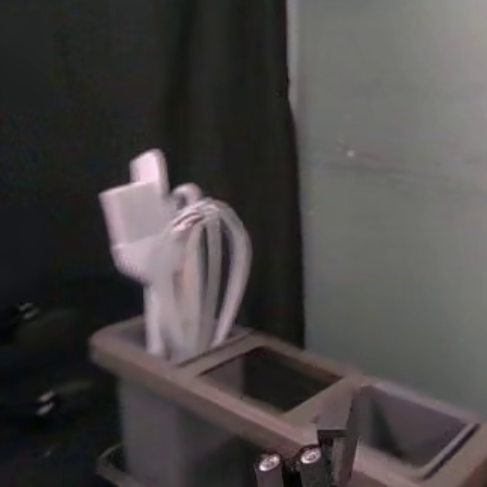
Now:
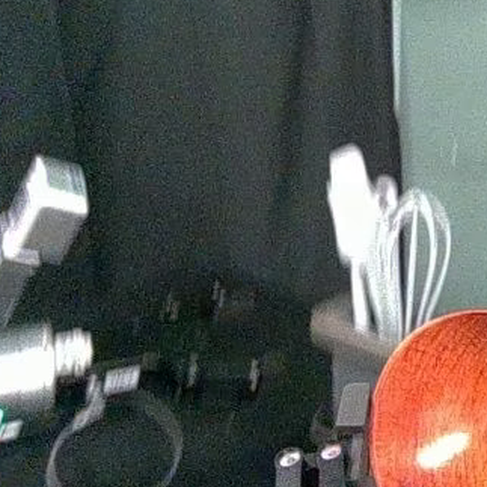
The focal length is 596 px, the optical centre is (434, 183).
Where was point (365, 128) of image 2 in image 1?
[256, 124]
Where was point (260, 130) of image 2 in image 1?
[140, 129]
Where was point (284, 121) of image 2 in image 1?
[168, 119]
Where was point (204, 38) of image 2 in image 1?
[70, 30]
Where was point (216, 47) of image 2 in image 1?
[85, 40]
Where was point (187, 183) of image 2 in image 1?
[57, 186]
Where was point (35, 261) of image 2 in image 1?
out of view
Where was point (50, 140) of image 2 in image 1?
out of view
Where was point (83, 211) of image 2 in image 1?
out of view
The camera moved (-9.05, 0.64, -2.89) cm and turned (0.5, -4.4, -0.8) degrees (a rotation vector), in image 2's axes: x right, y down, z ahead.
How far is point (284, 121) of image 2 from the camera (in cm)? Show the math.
Match in image 1: (168, 119)
Lens distortion: small
With the camera's turn undone = (168, 119) rotated by (-0.5, 4.4, 0.8) degrees = (222, 123)
Parallax in x = 222 - 284 = -62 px
Pixels from centre = 222 - 434 = -212 px
Depth = (focal length × move right - pixels from centre × move ahead) / parallax = (596 × (-9.05) - (-212) × (-2.89)) / (-62) = (-5393.8 - 612.68) / (-62) = -6006.48 / (-62) = 96.9 cm
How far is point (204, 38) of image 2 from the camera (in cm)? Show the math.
Match in image 1: (70, 30)
Lens distortion: too large to triangulate
Depth ≈ 84.9 cm
